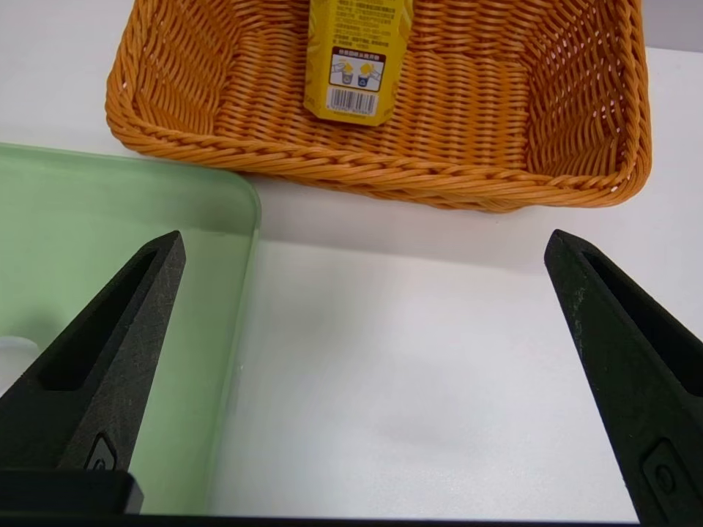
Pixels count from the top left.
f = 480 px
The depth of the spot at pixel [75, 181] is 13 inches.
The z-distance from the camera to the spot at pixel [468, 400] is 12 inches.
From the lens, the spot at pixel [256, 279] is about 12 inches away.
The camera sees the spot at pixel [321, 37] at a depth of 11 inches.
